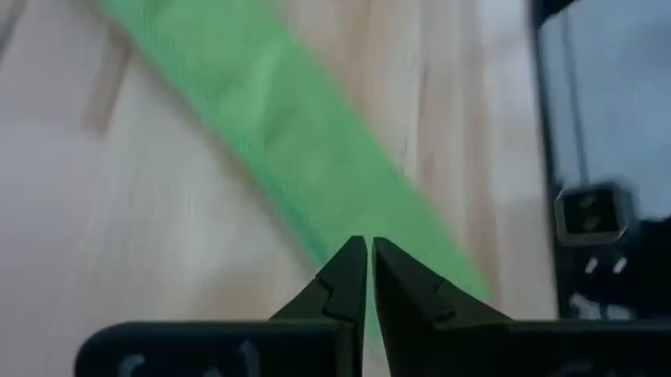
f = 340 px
> the point at (436, 199) vs the point at (215, 272), which is further away
point at (436, 199)
> So is the point at (299, 67) further from the camera than 11 centimetres, would you say? Return a boolean.
True
> Please report the distance between the lens and the point at (413, 52). Use cm. Digits only.
25.5
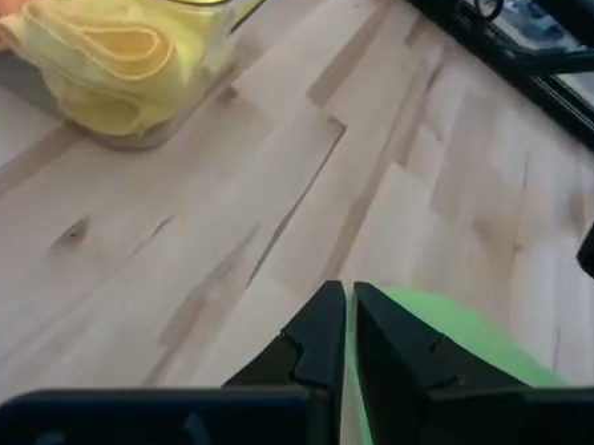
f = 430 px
> the point at (374, 28) vs the point at (328, 116), which is further away
point at (374, 28)
> So is the point at (538, 44) further from the camera than 74 centimetres, would you say? Return a boolean.
False
> Please report the distance between the lens and the point at (420, 247). Use cm. Digits only.
30.6
